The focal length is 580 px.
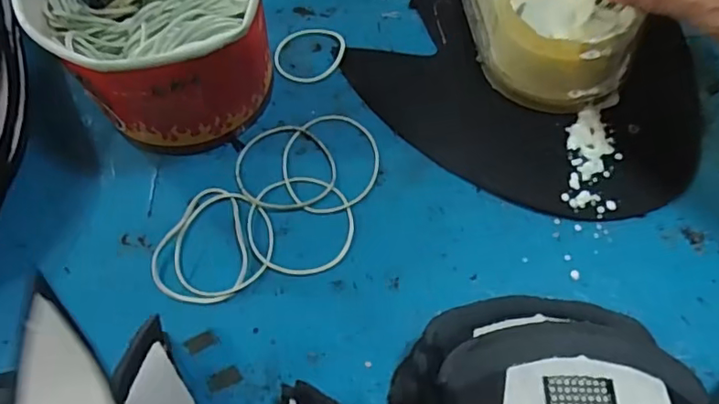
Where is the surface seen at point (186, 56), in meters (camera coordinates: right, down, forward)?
(-0.073, -0.061, 0.241)

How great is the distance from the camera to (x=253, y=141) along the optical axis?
1.038 ft

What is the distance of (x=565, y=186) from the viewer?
29.1cm

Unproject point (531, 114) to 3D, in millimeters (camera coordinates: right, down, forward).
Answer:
(94, -48, 315)

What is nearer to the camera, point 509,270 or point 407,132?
point 509,270

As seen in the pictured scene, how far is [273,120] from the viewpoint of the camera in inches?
12.79

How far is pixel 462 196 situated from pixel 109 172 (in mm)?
190

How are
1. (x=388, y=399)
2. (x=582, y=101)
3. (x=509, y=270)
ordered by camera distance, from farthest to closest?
1. (x=582, y=101)
2. (x=509, y=270)
3. (x=388, y=399)

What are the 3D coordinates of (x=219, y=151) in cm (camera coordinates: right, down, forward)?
(-7.7, -2.8, 31.7)

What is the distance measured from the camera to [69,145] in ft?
1.05

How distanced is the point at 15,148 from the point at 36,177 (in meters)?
0.02

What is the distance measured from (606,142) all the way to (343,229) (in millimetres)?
146

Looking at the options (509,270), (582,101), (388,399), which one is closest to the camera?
(388,399)

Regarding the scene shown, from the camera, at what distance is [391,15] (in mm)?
362

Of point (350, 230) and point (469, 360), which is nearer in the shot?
point (469, 360)

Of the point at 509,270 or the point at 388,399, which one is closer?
the point at 388,399

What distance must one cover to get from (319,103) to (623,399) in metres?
0.21

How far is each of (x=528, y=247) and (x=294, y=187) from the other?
121mm

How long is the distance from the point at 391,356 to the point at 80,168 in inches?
7.74

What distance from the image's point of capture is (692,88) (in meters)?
0.32

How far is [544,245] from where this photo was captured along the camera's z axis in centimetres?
27.9

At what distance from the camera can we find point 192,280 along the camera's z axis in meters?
0.28

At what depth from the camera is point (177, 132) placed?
293 mm
